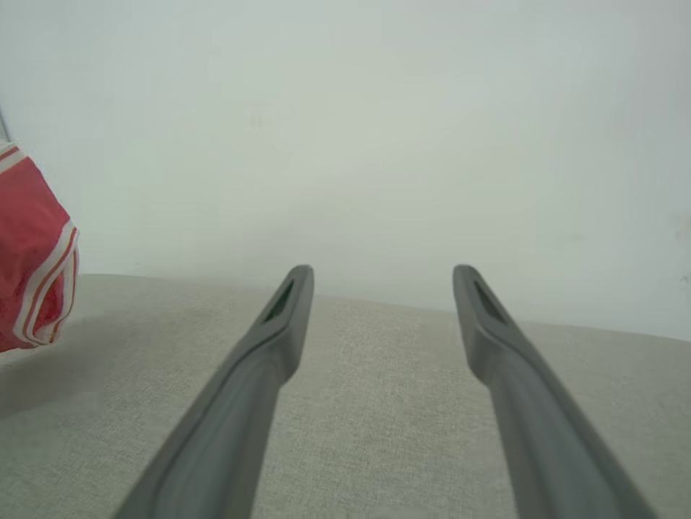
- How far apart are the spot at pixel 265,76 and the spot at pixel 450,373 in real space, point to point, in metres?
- Straight line: 0.560 m.
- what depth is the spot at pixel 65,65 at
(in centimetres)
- About 72.7 cm from the camera.
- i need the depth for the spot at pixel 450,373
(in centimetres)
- About 35.6 cm.
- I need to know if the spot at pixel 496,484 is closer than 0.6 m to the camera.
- Yep.
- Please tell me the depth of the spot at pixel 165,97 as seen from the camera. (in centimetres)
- I'd estimate 68.5 cm.
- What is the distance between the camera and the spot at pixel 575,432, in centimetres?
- 5.7 cm, roughly.
